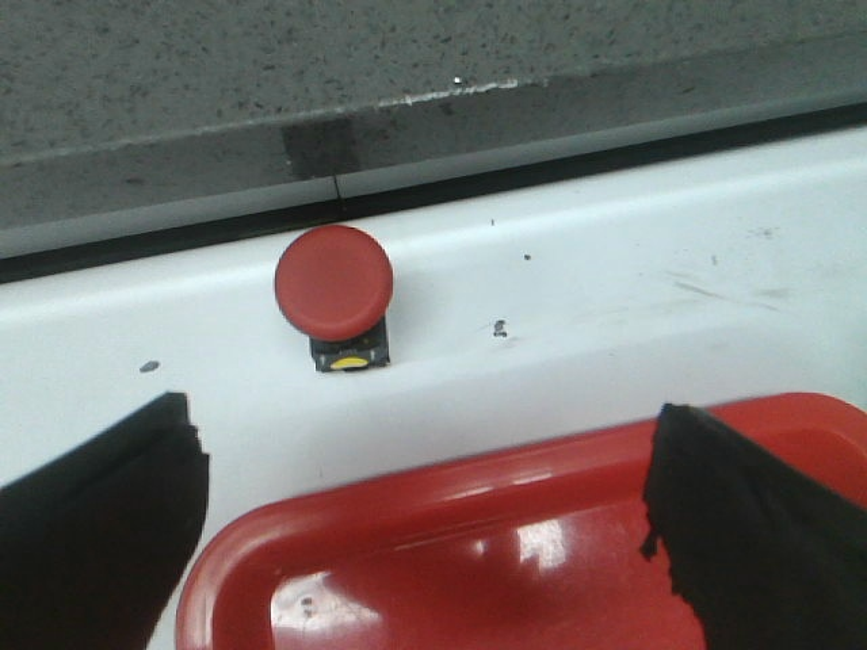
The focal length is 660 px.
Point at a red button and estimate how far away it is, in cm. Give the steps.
Location: (332, 278)
Edge pixels: (275, 283), (392, 283)
Apparent span = 392 - 275 = 117 px
Real span: about 3.8 cm
Distance = focal length * real span / apparent span = 660 * 3.8 / 117 = 21.4 cm
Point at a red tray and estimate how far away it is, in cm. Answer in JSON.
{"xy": [504, 549], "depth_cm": 25.6}
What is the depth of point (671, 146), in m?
0.314
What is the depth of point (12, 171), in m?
0.207
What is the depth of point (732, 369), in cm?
27.8
